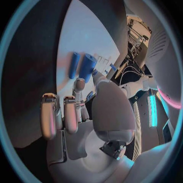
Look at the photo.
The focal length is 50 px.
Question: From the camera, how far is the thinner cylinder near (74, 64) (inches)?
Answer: Close to 3.8 inches.

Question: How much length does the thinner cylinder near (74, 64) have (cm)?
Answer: Roughly 5.0 centimetres.

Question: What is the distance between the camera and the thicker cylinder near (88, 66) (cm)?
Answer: Close to 11.4 centimetres.

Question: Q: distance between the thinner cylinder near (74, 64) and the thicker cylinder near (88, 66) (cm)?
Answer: 3.3 centimetres

